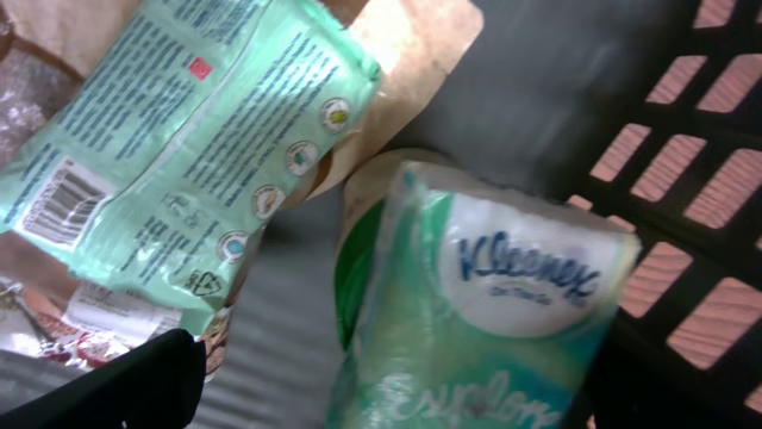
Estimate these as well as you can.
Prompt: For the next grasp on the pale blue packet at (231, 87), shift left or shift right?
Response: Left

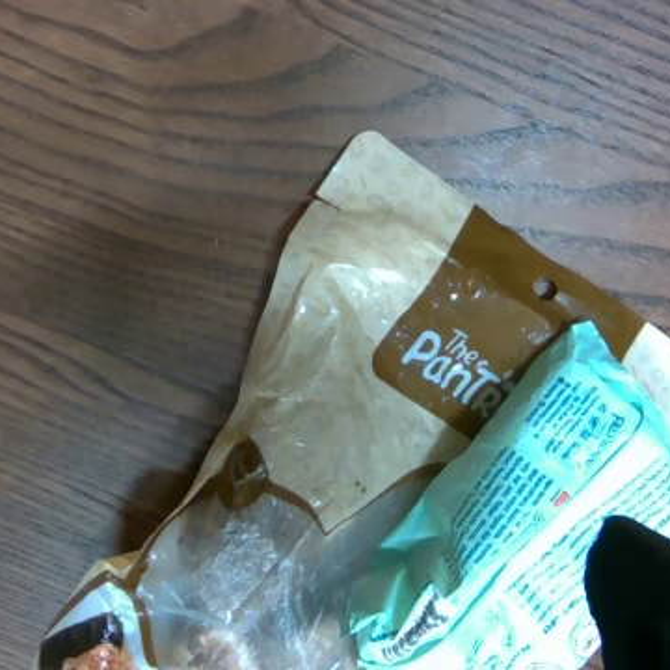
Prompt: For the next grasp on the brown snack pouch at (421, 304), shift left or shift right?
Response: Right

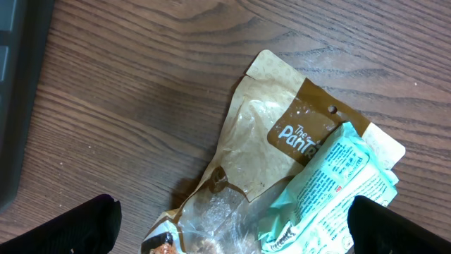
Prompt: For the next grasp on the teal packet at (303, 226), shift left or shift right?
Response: Right

